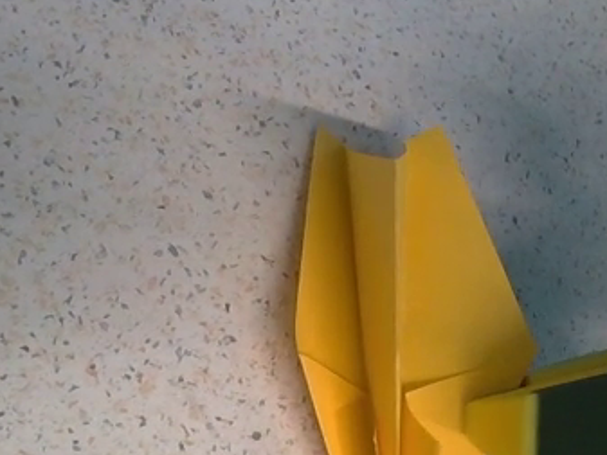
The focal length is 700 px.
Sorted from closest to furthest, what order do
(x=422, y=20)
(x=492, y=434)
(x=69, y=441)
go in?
(x=69, y=441) < (x=492, y=434) < (x=422, y=20)

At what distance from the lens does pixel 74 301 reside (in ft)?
0.726

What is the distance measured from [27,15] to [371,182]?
0.143m

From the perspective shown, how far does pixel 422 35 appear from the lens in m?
0.351

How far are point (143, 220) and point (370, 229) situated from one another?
0.093 m

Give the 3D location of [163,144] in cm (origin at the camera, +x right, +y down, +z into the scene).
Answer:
(-5.1, -3.0, 25.4)

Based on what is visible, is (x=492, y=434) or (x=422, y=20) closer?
(x=492, y=434)

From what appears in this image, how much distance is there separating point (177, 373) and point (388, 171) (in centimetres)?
11.7

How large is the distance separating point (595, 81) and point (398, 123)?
16.2cm

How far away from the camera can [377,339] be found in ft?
0.912

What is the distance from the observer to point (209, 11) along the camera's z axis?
0.279 meters

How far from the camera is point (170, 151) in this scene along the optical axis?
0.837 feet

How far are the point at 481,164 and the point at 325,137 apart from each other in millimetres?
96

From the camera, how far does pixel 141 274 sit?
9.37 inches

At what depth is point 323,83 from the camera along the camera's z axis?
1.008 feet

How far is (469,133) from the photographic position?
35.7 centimetres

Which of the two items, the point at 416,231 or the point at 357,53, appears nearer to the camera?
the point at 416,231

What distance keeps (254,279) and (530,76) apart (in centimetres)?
21.1

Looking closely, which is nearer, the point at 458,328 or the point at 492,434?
the point at 492,434

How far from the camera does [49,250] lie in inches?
8.66

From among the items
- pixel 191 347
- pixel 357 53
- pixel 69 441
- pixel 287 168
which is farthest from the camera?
pixel 357 53

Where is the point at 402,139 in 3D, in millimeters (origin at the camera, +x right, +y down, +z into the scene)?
(43, -39, 329)

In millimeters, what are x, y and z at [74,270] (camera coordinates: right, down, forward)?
(-75, 14, 224)
